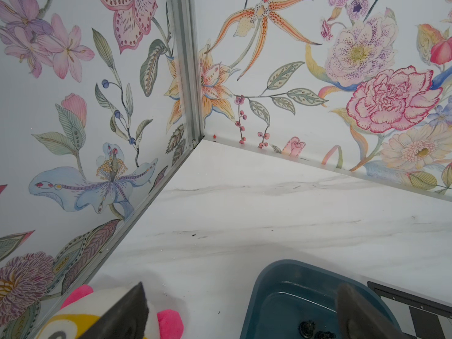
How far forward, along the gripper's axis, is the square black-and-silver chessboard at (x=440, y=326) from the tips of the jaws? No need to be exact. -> around 9 centimetres
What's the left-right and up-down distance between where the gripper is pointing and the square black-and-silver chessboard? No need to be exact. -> right by 26 centimetres and down by 19 centimetres
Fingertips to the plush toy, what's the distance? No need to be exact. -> around 21 centimetres
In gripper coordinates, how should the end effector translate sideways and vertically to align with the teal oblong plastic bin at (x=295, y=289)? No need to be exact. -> right by 8 centimetres and down by 17 centimetres
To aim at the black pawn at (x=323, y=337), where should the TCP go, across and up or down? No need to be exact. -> right by 10 centimetres and down by 19 centimetres
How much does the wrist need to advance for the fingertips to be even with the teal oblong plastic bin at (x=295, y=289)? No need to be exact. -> around 13 centimetres
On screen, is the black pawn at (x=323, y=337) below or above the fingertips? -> below
